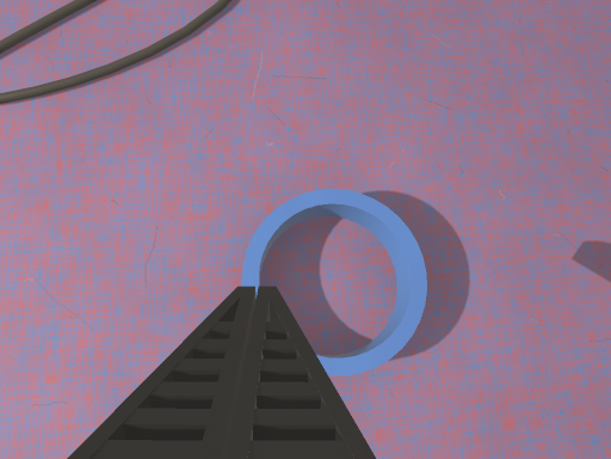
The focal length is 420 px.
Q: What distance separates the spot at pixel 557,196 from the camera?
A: 25.5 cm
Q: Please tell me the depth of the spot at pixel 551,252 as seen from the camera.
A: 24.6 cm
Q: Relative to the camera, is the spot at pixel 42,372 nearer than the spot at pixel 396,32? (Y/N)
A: Y
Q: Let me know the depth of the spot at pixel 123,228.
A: 22.8 cm
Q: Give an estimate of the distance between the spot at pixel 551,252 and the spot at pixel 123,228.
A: 24.4 cm
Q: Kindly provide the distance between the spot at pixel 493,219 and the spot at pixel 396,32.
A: 13.4 cm
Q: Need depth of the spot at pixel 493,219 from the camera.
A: 24.8 cm
